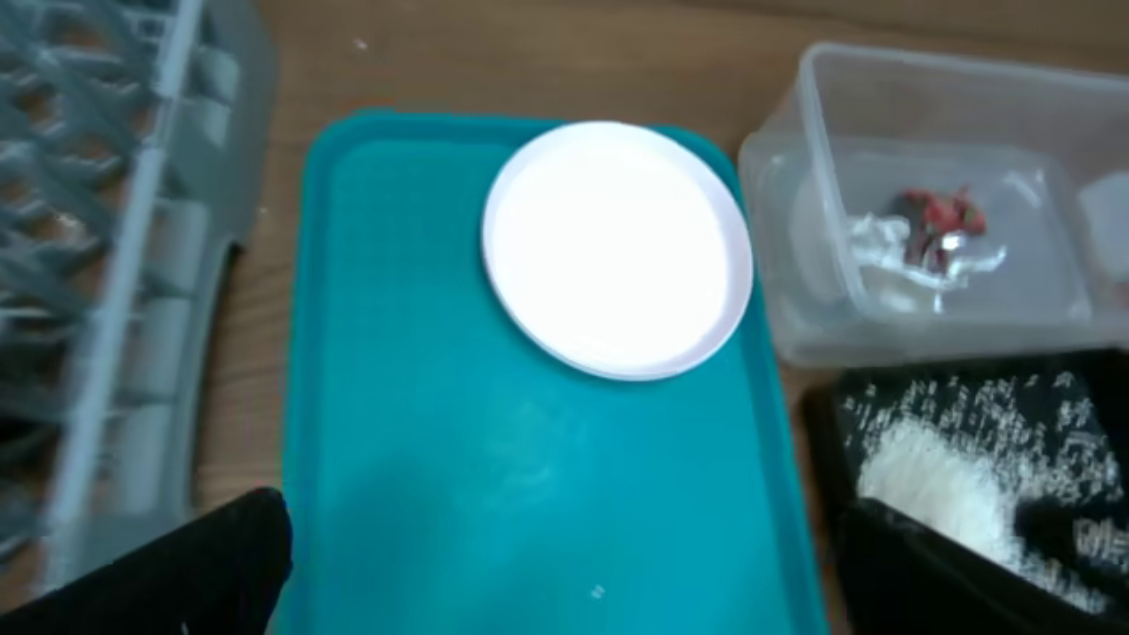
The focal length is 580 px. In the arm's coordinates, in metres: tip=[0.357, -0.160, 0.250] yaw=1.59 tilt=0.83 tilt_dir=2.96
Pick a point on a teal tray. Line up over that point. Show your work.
Teal tray: at (531, 500)
Where the gripper would land: (471, 526)
Offset right in the image ≈ 0.034 m
Offset up in the image ≈ 0.015 m
Image right, in the arm's axes = (cos(yaw), sin(yaw)) = (cos(1.59), sin(1.59)) = (-0.019, 1.000)
Image up, in the arm's axes = (-sin(yaw), cos(yaw)) = (-1.000, -0.019)
Move = offset right × image right + offset up × image up = 0.034 × (-0.019, 1.000) + 0.015 × (-1.000, -0.019) = (-0.016, 0.034) m
Goal = tip + move = (0.357, -0.160) + (-0.016, 0.034) = (0.341, -0.126) m
Distance to move = √((-0.016)² + 0.034²) = 0.038 m
Lined up before the move (within 0.02 m)? 0.038 ≥ 0.02, so no
